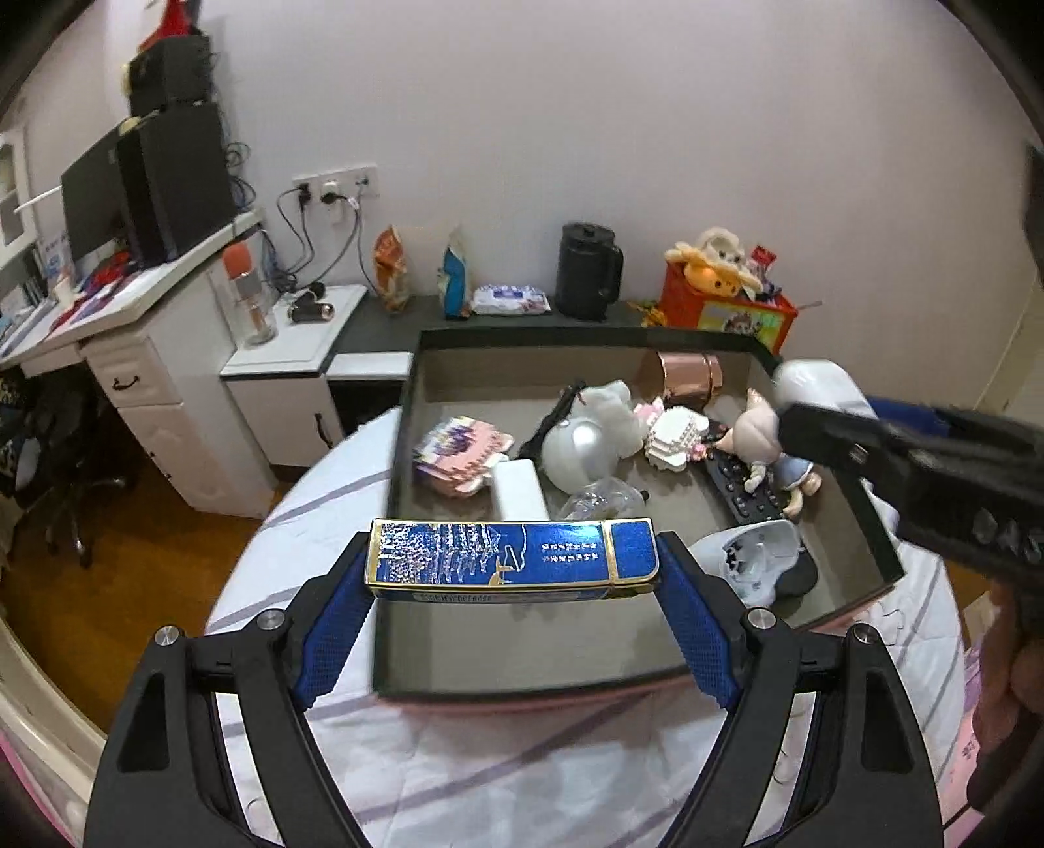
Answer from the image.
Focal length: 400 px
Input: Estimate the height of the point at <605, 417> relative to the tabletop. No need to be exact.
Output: ~47 millimeters.
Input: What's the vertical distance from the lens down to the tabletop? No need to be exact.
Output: ~206 millimeters.
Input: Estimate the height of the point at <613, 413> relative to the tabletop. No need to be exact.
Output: ~50 millimeters.
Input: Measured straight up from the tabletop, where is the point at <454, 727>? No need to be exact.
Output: ~0 millimeters.
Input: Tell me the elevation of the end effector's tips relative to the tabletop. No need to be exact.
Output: ~88 millimeters.
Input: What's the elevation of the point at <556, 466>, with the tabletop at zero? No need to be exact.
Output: ~35 millimeters.
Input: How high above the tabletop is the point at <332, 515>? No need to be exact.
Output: ~0 millimeters.
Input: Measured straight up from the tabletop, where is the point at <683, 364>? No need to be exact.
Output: ~49 millimeters.
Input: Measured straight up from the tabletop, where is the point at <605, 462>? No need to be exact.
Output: ~36 millimeters.
